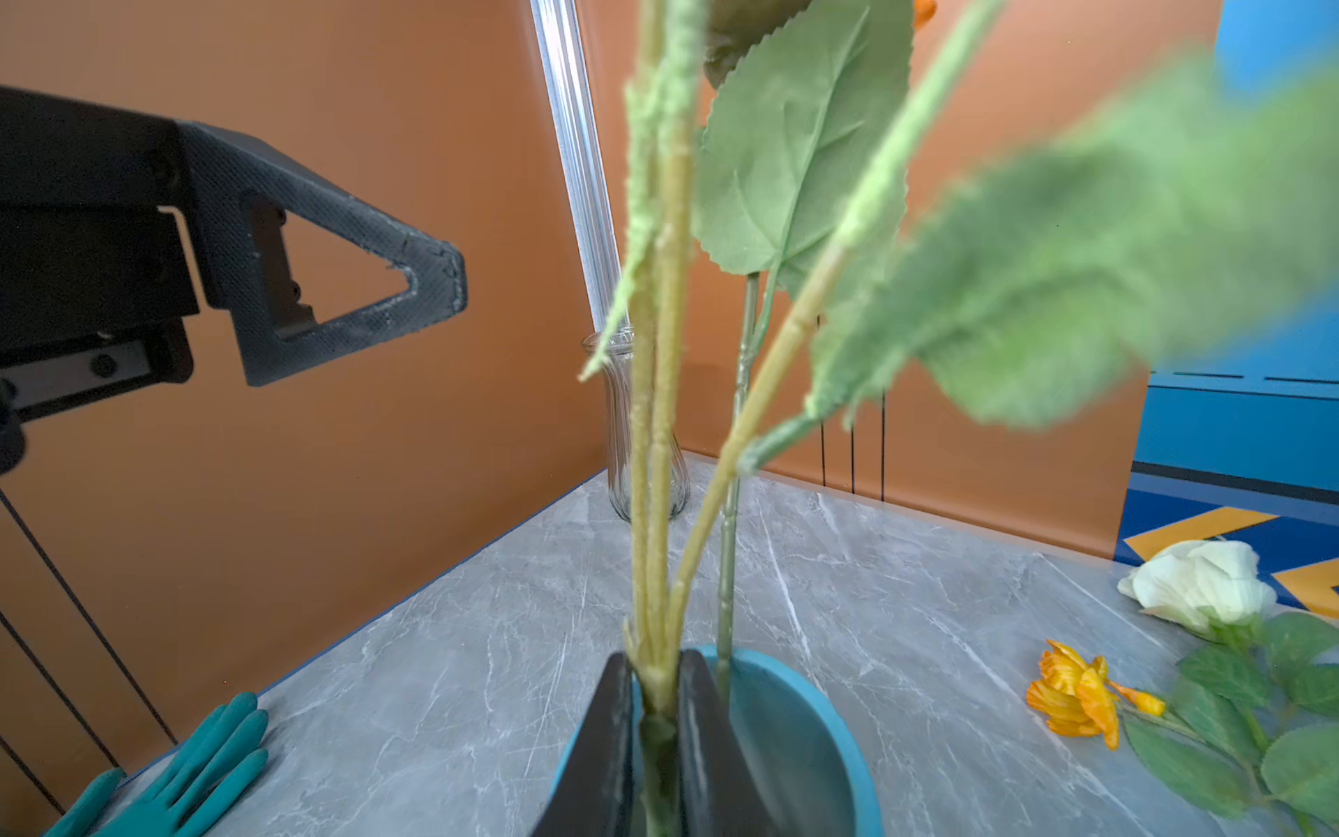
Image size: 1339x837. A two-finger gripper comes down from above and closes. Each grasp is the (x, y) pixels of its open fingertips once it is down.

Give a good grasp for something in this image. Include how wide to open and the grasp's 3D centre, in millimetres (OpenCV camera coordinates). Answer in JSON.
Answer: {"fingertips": [[1012, 672], [1147, 746]], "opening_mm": 65, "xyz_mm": [266, 178, 296]}

